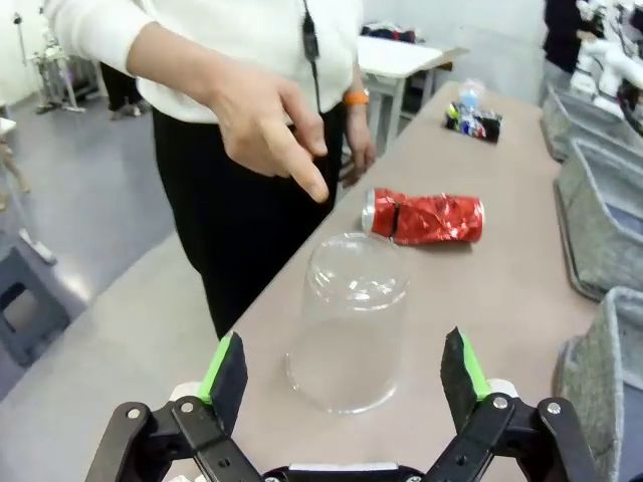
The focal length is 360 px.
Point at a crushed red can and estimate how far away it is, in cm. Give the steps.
Position in the image: (440, 218)
Endpoints: (420, 243), (424, 197)
Size in the image = sqrt((424 - 420)^2 + (243 - 197)^2) = 46 px
Actual size ≈ 4.8 cm
Depth = focal length * actual size / size in the image = 360 * 4.8 / 46 = 37.6 cm
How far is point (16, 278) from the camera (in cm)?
106.9
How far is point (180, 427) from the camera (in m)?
0.085
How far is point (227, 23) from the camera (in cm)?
35.1
